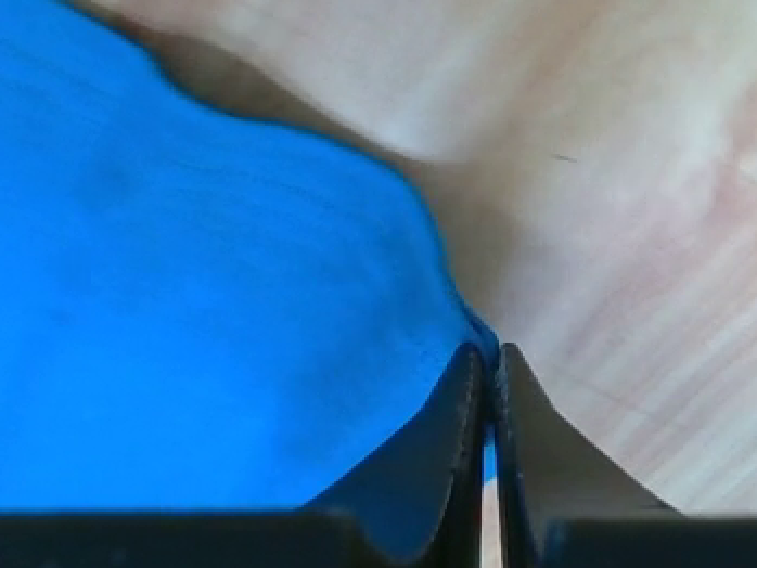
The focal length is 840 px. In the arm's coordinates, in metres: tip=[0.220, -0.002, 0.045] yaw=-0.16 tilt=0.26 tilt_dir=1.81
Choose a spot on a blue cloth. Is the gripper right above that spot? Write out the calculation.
Blue cloth: pixel (105, 293)
Spot straight below the gripper: (508, 262)
Gap right in the picture ≈ -0.085 m
Gap up in the picture ≈ -0.008 m
Picture right, in the arm's axes = (cos(yaw), sin(yaw)) = (cos(-0.16), sin(-0.16)) = (0.987, -0.159)
Picture up, in the arm's axes = (-sin(yaw), cos(yaw)) = (0.159, 0.987)
Move = gap right × picture right + gap up × picture up = -0.085 × (0.987, -0.159) + (-0.008) × (0.159, 0.987) = (-0.085, 0.006) m
New position = tip + move = (0.220, -0.002) + (-0.085, 0.006) = (0.135, 0.004) m
Length of the move = √((-0.085)² + 0.006²) = 0.085 m
Lined up (within 0.02 m)? 0.085 ≥ 0.02, so no
